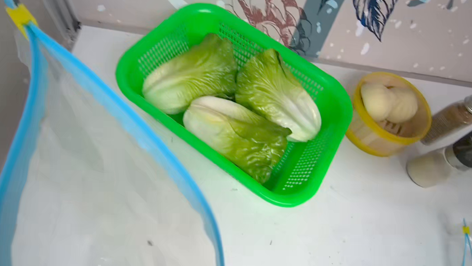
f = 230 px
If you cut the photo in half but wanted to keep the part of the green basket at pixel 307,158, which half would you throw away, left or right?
left
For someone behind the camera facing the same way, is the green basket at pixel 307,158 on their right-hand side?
yes
